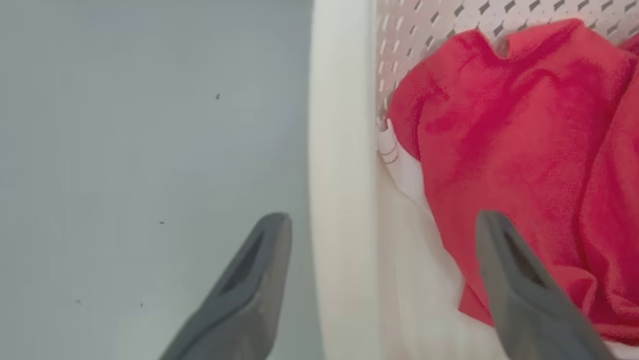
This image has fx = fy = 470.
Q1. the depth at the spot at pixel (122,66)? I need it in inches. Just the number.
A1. 10.3

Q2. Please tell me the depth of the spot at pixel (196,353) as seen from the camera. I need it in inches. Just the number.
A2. 3.0

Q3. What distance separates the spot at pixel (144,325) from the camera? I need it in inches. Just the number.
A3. 9.1

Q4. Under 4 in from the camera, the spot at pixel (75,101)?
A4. nope

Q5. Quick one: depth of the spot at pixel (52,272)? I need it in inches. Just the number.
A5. 9.4

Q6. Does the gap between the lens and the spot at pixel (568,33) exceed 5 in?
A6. yep

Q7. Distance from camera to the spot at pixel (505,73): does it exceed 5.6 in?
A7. yep

